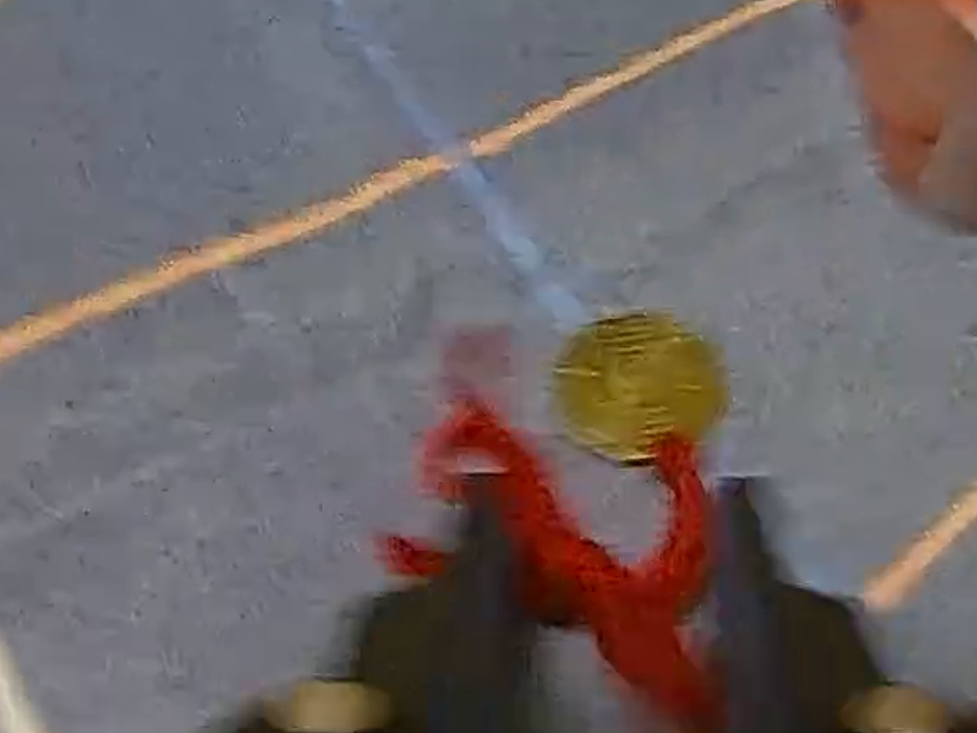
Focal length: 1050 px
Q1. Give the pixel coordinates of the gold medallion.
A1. (640, 387)

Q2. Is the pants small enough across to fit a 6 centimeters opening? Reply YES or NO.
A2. Not in frame

